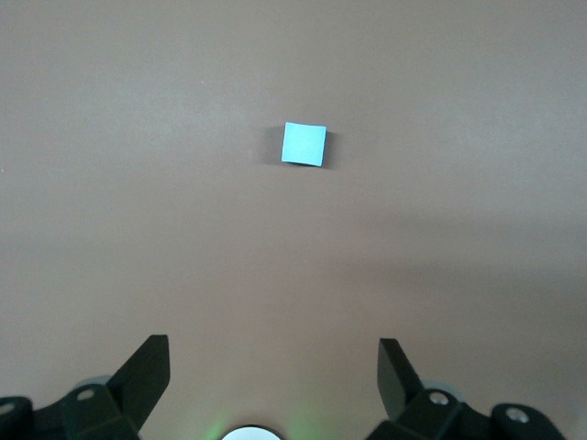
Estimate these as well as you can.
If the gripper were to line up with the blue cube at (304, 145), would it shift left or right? right
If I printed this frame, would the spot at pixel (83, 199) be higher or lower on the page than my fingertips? higher
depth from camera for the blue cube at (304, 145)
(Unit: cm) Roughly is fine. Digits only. 54
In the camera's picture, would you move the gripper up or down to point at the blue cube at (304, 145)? up
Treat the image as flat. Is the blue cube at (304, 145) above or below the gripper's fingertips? above
